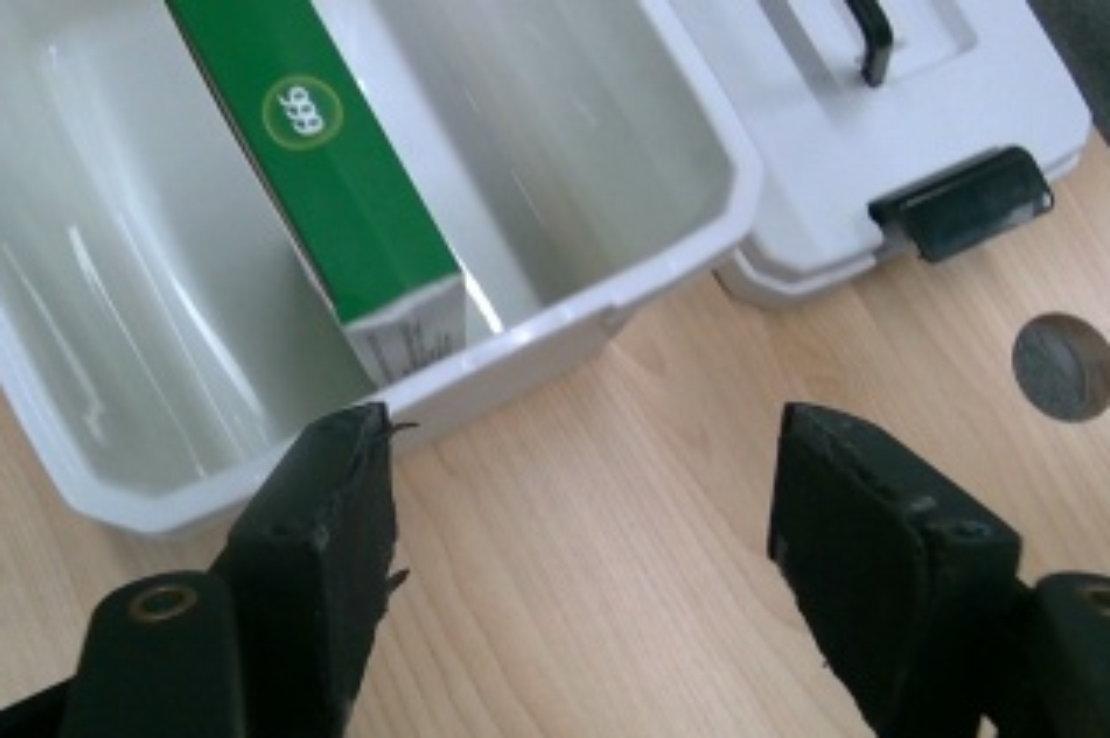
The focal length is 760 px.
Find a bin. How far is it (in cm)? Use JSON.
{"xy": [131, 302], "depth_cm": 28.8}
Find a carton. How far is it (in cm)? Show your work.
Position in the image: (309, 162)
Edge pixels: (270, 198), (388, 135)
Apparent span = √((388 - 270)² + (198 - 135)²) = 134 px
Actual span ≈ 2.7 cm
Distance from the camera = focal length · actual span / apparent span = 760 · 2.7 / 134 = 15.3 cm
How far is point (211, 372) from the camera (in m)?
0.287
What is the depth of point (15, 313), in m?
0.165
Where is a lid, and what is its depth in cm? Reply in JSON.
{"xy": [905, 106], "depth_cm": 31.0}
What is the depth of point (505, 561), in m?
0.288
